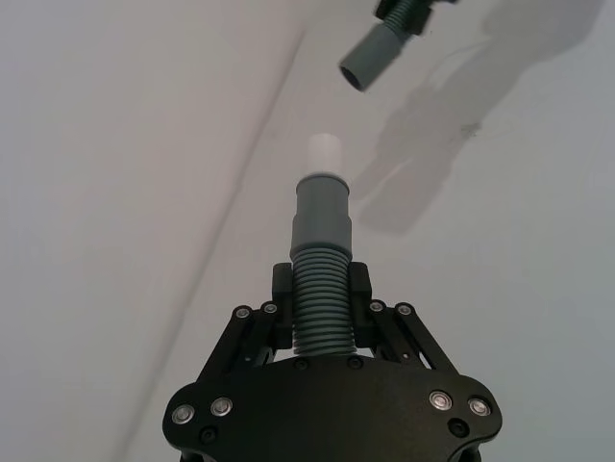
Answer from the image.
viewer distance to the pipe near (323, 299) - 5.8 inches.
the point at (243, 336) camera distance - 5.3 inches.
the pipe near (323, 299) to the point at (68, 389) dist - 11.0 inches.
